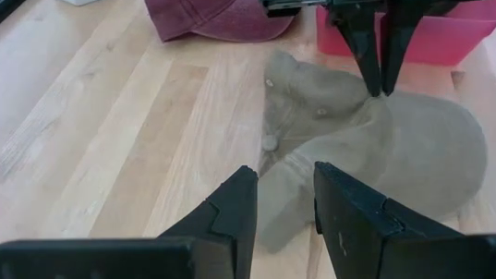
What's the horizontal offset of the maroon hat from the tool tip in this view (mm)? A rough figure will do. Left: 75 mm.
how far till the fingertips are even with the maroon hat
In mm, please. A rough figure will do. ~304 mm.
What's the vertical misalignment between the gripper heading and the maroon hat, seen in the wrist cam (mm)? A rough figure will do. Up: 63 mm.
